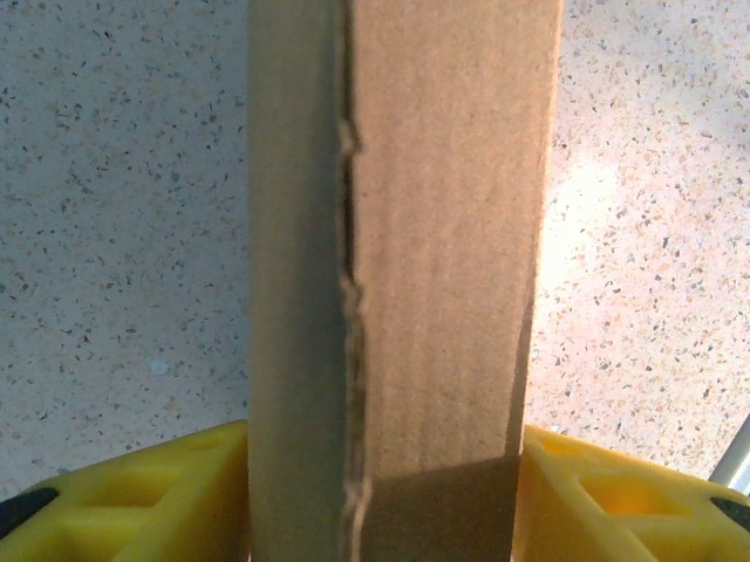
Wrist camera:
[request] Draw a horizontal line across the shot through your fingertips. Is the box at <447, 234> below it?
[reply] no
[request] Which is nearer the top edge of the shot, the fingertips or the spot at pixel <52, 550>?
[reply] the fingertips
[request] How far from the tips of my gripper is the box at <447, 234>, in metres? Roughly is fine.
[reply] 0.05 m
